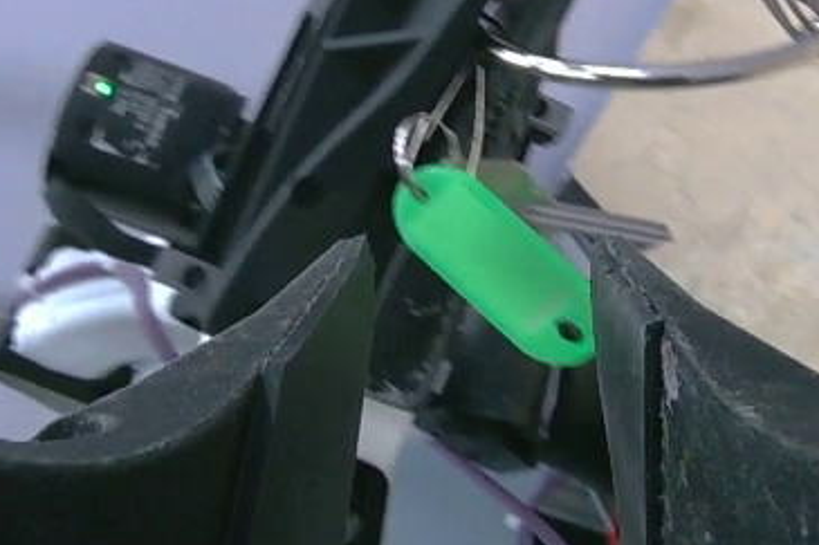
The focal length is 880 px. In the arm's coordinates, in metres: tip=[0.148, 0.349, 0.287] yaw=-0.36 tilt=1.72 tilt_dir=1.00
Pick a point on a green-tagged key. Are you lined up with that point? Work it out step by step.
Green-tagged key: at (490, 268)
Spot straight below the gripper: right of the image
Gap right in the image ~ -0.007 m
Gap up in the image ~ 0.009 m
Image right, in the arm's axes = (cos(yaw), sin(yaw)) = (cos(-0.36), sin(-0.36)) = (0.936, -0.352)
Image up, in the arm's axes = (-sin(yaw), cos(yaw)) = (0.352, 0.936)
Move = gap right * image right + gap up * image up = -0.007 * (0.936, -0.352) + 0.009 * (0.352, 0.936) = (-0.003, 0.011) m
Target = tip + move = (0.148, 0.349) + (-0.003, 0.011) = (0.145, 0.360) m
Length of the move = sqrt((-0.003)**2 + 0.011**2) = 0.011 m
Lined up (within 0.02 m)? 0.011 < 0.02, so yes
